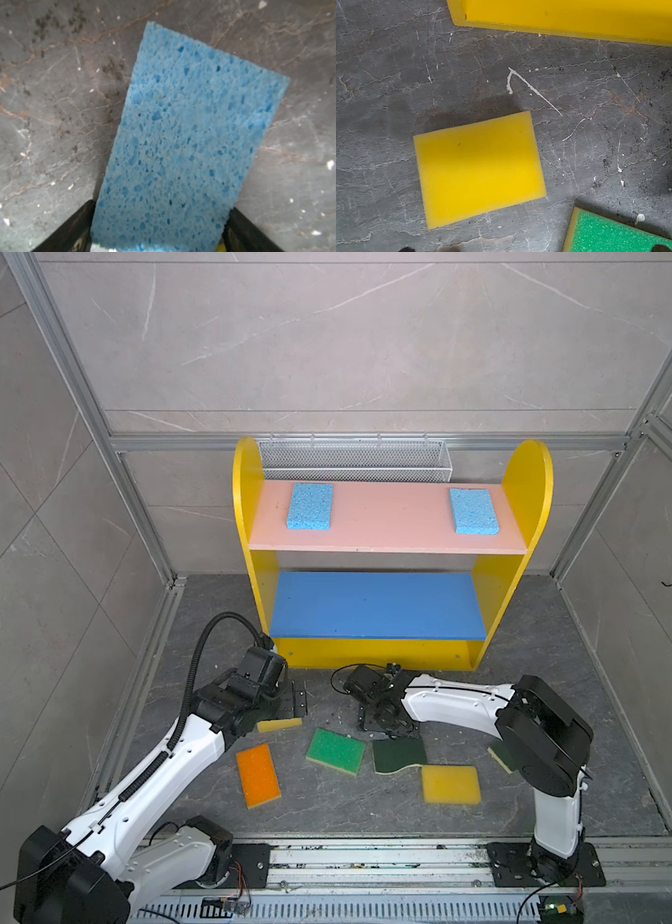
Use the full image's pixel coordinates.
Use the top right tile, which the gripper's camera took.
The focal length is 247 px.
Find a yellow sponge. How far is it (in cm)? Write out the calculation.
Position in the image: (478, 168)
Edges: (421, 183), (539, 157)
Size in pixels = sqrt((539 - 421)^2 + (183 - 157)^2) = 121 px
Physical size ≈ 9.7 cm
Distance = focal length * physical size / size in pixels = 247 * 9.7 / 121 = 19.8 cm
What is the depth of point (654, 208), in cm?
25.7
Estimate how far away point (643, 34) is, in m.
0.26
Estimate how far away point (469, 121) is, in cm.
23.5
